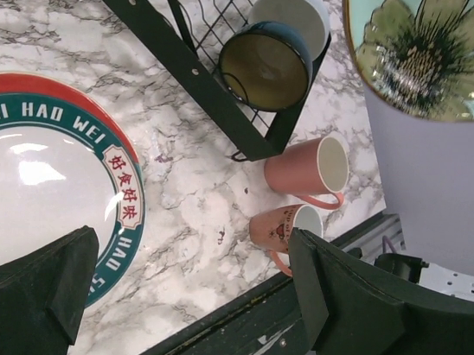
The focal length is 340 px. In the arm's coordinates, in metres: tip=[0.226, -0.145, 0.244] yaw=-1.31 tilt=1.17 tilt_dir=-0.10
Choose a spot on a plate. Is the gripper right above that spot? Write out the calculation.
Plate: pixel (30, 163)
Going straight down, the gripper lands at: (50, 244)
Error right in the image ≈ -0.028 m
Error up in the image ≈ 0.073 m
Image right, in the arm's axes = (cos(yaw), sin(yaw)) = (cos(-1.31), sin(-1.31)) = (0.258, -0.966)
Image up, in the arm's axes = (-sin(yaw), cos(yaw)) = (0.966, 0.258)
Move = error right · image right + error up · image up = -0.028 · (0.258, -0.966) + 0.073 · (0.966, 0.258) = (0.063, 0.046) m
Goal = tip + move = (0.226, -0.145) + (0.063, 0.046) = (0.289, -0.099) m
Distance to move = √(0.063² + 0.046²) = 0.078 m
Lined up (within 0.02 m)? 0.078 ≥ 0.02, so no
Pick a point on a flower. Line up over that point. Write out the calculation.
Flower: pixel (417, 60)
Going straight down, the gripper lands at: (50, 244)
Error right in the image ≈ 0.126 m
Error up in the image ≈ 0.106 m
Image right, in the arm's axes = (cos(yaw), sin(yaw)) = (cos(-1.31), sin(-1.31)) = (0.258, -0.966)
Image up, in the arm's axes = (-sin(yaw), cos(yaw)) = (0.966, 0.258)
Move = error right · image right + error up · image up = 0.126 · (0.258, -0.966) + 0.106 · (0.966, 0.258) = (0.135, -0.094) m
Goal = tip + move = (0.226, -0.145) + (0.135, -0.094) = (0.361, -0.239) m
Distance to move = √(0.135² + (-0.094)²) = 0.165 m
Lined up to begin with (within 0.02 m)? 0.165 ≥ 0.02, so no
